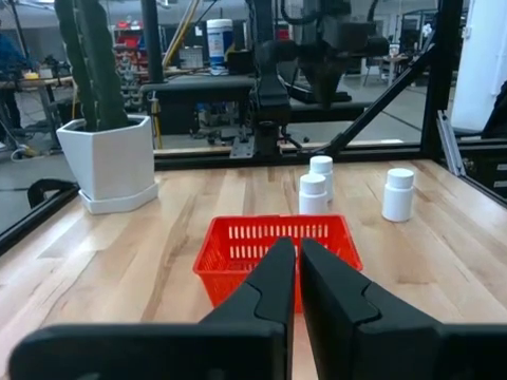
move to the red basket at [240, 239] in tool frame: 4.1 cm left / 13.0 cm down / 25.9 cm forward
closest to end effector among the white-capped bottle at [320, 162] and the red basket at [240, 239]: the red basket
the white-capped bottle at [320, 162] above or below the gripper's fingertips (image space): above
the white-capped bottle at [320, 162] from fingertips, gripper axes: 7.1 cm right / 7.7 cm down / 40.8 cm forward
